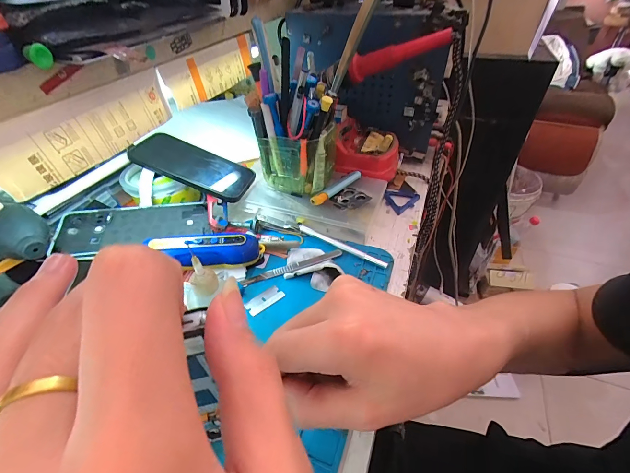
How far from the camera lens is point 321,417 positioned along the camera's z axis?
0.169 metres

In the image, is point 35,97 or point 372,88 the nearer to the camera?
point 35,97

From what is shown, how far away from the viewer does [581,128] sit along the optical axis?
1.714 metres

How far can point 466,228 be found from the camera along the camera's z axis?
945 mm

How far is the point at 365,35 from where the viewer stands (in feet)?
1.279

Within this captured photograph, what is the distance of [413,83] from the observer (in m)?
0.450

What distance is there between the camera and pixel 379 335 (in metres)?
0.155

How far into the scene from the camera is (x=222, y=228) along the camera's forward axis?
1.197ft

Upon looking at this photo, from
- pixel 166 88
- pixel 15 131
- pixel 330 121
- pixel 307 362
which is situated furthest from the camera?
pixel 330 121

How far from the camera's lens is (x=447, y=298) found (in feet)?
3.227

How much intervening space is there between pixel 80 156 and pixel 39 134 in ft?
0.088

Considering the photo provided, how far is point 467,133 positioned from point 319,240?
0.537 metres

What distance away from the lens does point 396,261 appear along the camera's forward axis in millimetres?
355

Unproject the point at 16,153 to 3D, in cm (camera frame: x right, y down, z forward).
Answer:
(-18.8, -5.2, 19.5)

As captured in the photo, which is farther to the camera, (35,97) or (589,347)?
(589,347)

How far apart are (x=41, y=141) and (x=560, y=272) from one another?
1992mm

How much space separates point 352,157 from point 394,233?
0.120 meters

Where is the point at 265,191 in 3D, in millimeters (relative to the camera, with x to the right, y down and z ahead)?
(-71, -64, 446)

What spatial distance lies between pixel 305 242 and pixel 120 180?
0.828 ft

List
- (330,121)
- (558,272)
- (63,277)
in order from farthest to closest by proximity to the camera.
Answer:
(558,272) > (330,121) > (63,277)

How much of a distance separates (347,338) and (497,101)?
70.6 cm

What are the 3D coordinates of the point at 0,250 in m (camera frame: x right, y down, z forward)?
(-0.285, 0.013, 0.282)

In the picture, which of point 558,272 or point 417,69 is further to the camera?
point 558,272
